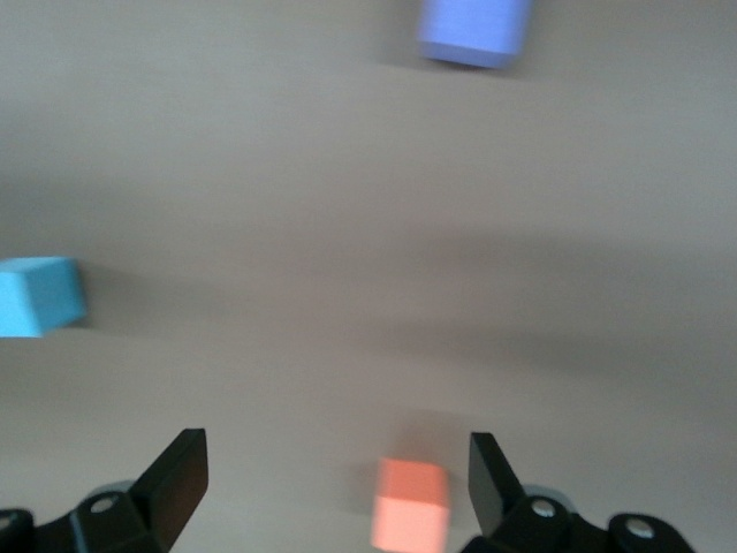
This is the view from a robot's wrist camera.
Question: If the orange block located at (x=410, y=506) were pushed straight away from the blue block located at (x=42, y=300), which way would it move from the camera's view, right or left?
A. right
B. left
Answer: A

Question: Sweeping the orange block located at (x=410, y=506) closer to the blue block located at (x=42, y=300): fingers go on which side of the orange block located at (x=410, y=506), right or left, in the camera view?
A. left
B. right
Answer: B

